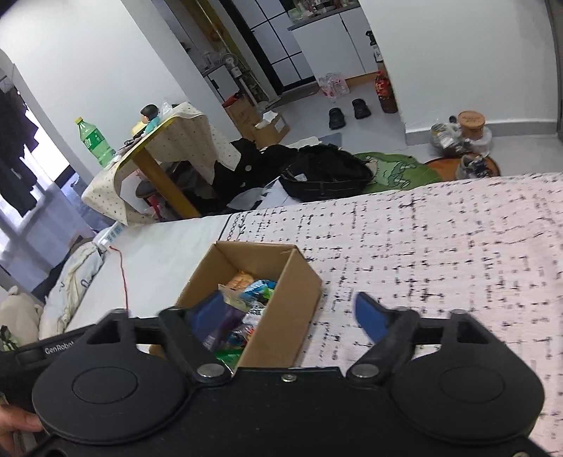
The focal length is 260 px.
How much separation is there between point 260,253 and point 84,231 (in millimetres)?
2873

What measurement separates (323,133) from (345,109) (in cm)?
34.1

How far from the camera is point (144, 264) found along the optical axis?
681mm

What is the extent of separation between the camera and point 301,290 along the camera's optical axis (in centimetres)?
30.9

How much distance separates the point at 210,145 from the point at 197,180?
2.123 ft

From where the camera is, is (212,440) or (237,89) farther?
(237,89)

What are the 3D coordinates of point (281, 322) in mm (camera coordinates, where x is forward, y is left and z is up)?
(278, 8, -100)

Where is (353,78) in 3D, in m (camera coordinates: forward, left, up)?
(2.081, -0.601, 1.423)

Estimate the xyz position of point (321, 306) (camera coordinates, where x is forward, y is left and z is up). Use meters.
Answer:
(0.347, -0.044, -0.102)

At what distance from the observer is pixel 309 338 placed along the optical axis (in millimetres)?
320

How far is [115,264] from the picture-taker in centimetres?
79.9

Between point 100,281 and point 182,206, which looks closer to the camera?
point 100,281

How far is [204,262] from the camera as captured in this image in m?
0.38

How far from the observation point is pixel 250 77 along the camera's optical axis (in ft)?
8.95

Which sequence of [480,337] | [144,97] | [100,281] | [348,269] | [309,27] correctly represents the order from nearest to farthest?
[480,337] → [348,269] → [100,281] → [144,97] → [309,27]

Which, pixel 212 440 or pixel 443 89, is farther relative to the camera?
pixel 443 89

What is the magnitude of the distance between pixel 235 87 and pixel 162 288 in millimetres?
2728

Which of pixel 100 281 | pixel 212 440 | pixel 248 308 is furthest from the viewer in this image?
pixel 100 281

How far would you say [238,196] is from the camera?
1463mm

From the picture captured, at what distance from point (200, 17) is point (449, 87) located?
2912 millimetres

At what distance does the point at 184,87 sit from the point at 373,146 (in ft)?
3.99

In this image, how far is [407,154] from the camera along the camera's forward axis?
117.9 centimetres

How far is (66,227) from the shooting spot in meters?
2.04
